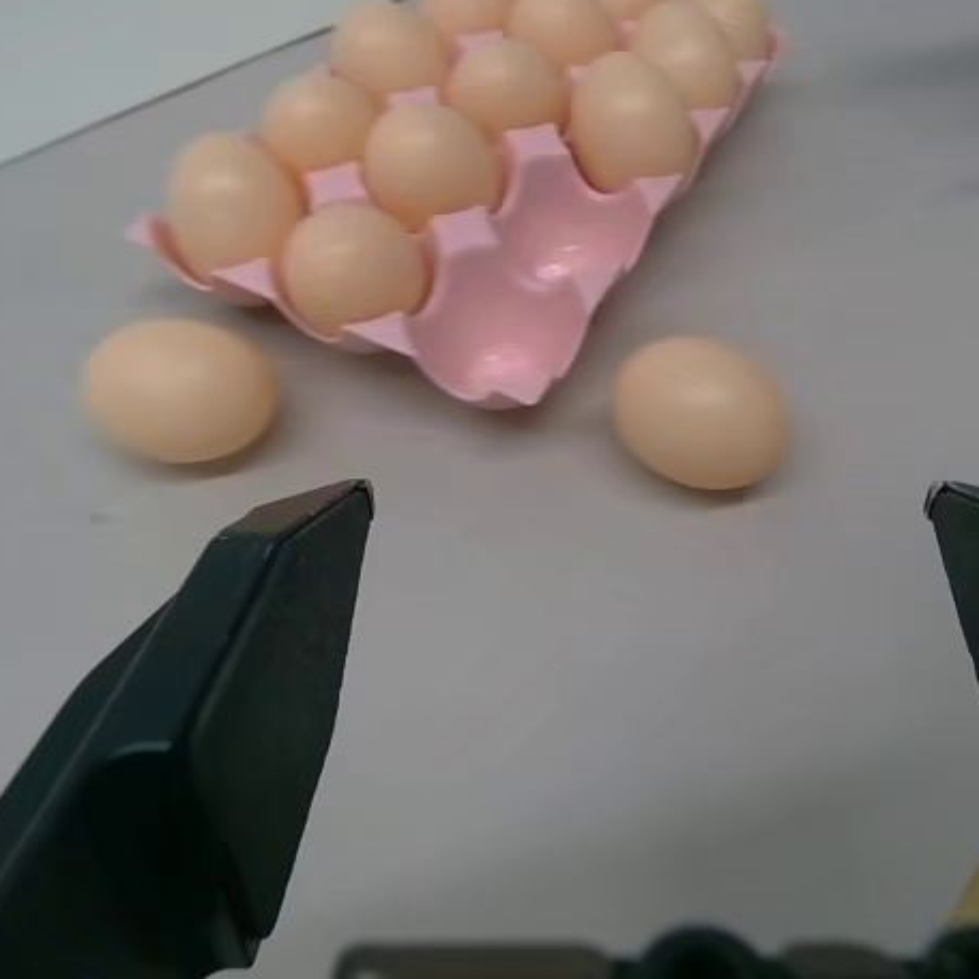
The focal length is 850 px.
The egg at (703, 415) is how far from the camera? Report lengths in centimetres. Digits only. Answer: 20.1
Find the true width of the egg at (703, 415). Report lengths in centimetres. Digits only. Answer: 4.3
